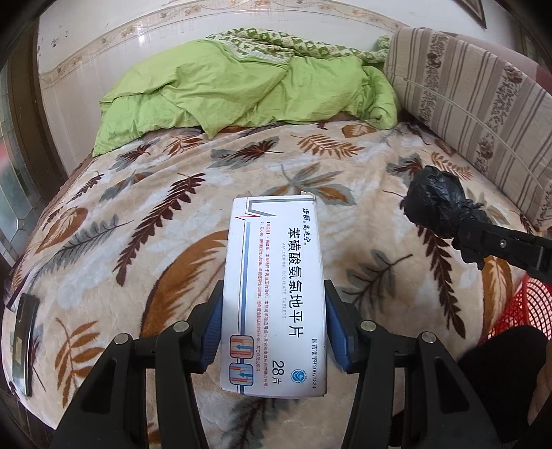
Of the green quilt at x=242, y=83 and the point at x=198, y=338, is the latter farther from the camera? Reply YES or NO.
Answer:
NO.
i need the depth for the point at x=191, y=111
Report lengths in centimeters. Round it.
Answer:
46 cm.
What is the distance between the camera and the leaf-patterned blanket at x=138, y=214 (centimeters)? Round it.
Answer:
27 cm.
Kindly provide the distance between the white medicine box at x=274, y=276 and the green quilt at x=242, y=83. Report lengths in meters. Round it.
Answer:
0.59 m.
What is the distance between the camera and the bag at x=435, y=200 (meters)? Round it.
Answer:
0.11 m.
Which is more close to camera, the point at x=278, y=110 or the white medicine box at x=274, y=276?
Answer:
The white medicine box at x=274, y=276.
